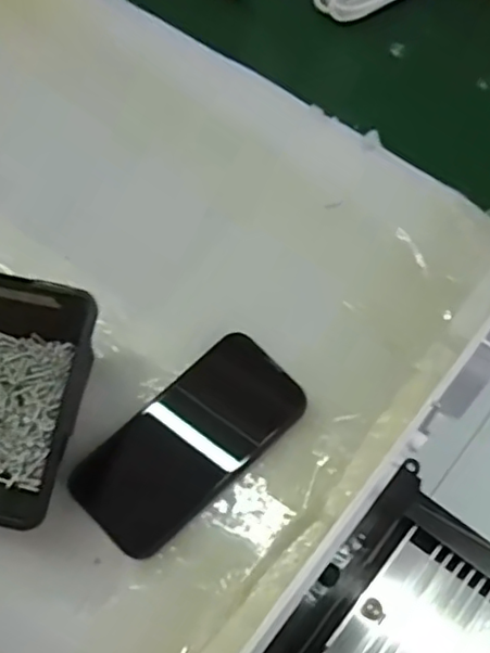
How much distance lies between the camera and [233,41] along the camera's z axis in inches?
26.72

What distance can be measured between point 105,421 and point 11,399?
66 mm

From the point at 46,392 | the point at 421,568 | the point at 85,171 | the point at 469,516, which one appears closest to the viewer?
the point at 421,568

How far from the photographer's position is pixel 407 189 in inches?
19.78

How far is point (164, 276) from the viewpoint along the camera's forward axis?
0.511 m

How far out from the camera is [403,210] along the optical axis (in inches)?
19.58

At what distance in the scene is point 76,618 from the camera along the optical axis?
0.414 metres

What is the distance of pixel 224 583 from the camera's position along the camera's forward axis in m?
0.413

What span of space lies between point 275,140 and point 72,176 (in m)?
0.148

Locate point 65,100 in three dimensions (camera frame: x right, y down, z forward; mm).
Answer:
(-123, -155, 544)

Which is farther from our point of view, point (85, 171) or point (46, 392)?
point (85, 171)

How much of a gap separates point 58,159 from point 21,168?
0.091ft

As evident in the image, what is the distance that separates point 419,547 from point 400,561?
1.2 centimetres

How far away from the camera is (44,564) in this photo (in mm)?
431

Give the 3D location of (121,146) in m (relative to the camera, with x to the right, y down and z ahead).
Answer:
(-0.084, -0.123, 0.534)

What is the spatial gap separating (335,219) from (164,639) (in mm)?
306

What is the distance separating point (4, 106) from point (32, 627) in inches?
14.51

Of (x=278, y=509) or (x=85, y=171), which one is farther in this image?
(x=85, y=171)

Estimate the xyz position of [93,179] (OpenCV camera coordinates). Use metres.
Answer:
(-0.104, -0.100, 0.533)

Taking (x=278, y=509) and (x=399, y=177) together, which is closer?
(x=278, y=509)

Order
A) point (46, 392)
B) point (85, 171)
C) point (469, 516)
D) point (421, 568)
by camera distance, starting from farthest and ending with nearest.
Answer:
1. point (85, 171)
2. point (46, 392)
3. point (469, 516)
4. point (421, 568)

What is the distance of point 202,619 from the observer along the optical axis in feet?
1.326

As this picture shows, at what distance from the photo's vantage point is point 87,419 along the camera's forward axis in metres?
0.458
